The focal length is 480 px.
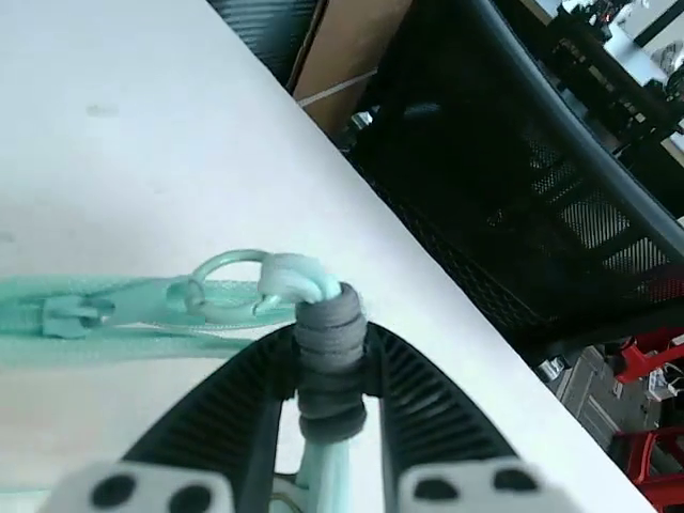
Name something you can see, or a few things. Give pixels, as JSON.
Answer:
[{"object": "slider", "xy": [64, 314]}, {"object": "mint ring", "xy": [230, 280]}, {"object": "black mesh barrier", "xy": [534, 192]}]

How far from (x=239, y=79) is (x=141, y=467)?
51.8 cm

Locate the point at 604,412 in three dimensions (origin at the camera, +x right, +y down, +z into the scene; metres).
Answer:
(0.917, 0.568, 1.772)

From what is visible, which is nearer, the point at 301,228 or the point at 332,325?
the point at 332,325

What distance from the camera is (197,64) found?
51.2cm

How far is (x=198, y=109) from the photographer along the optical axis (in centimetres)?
47.9

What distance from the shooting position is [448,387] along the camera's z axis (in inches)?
4.20

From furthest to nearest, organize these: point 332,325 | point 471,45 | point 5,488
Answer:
point 471,45 > point 5,488 > point 332,325

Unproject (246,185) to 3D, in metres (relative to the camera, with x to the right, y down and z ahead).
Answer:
(-0.102, -0.068, 0.457)

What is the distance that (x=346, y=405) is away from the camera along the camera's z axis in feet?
0.41

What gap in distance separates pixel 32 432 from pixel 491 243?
0.56 m

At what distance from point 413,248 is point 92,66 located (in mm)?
356

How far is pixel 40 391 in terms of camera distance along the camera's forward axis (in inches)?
11.51

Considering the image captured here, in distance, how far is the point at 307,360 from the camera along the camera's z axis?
12.2cm

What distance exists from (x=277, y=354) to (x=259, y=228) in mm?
330

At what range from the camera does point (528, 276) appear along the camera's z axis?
0.67 m

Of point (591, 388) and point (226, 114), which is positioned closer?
point (226, 114)

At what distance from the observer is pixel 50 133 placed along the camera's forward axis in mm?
386
